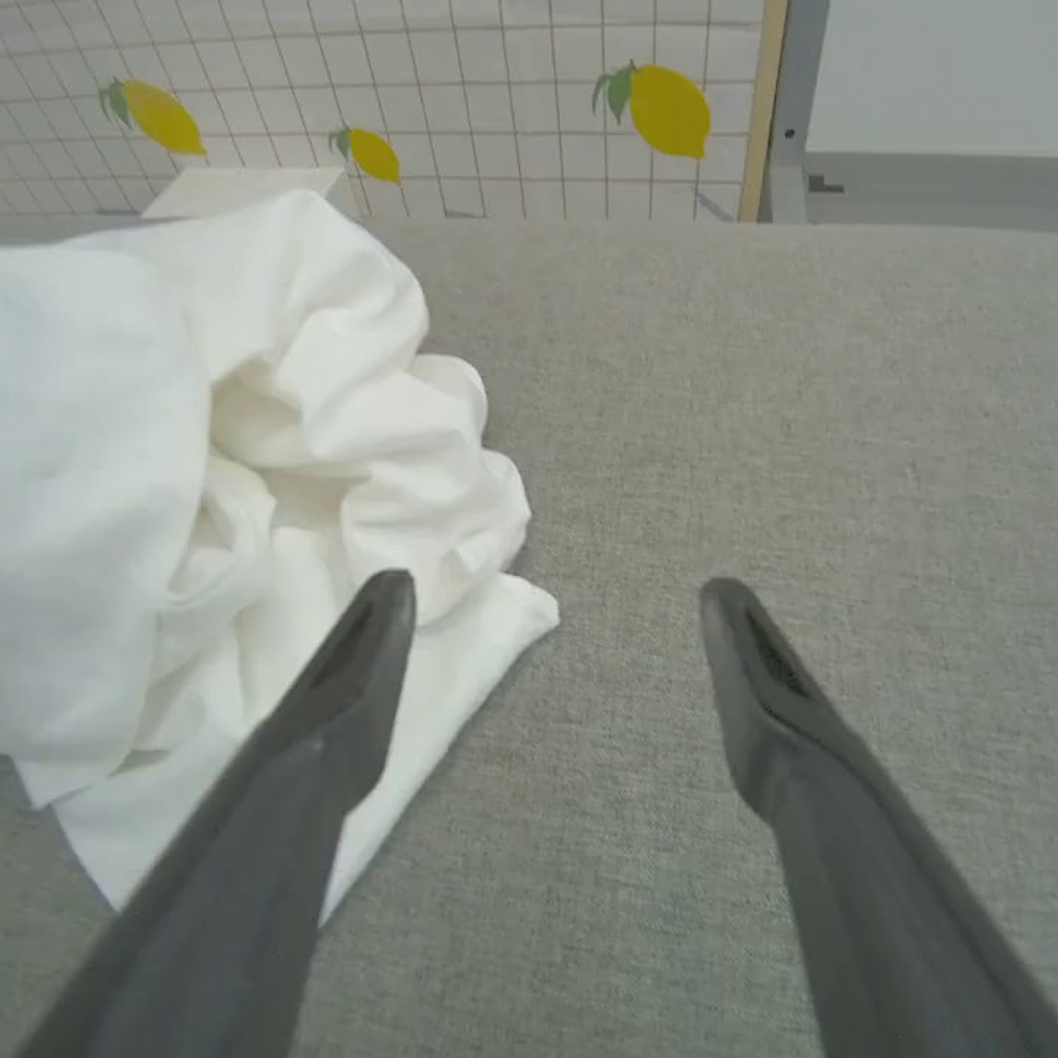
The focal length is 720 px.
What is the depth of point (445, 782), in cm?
16.7
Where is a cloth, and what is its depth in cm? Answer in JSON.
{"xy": [24, 482], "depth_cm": 13.2}
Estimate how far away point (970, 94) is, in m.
0.782
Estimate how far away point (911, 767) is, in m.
0.160
